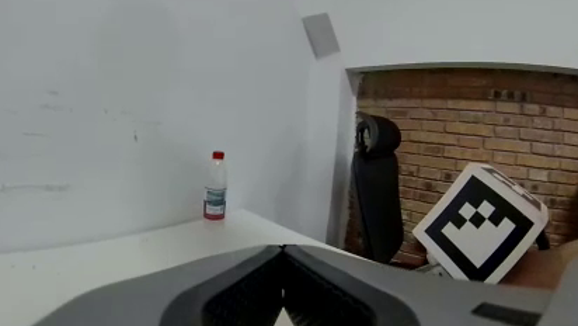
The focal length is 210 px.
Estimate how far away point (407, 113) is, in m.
1.076
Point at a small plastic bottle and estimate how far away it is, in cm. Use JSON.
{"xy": [216, 190], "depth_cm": 57.4}
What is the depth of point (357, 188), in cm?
65.0
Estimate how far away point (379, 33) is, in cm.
100.5
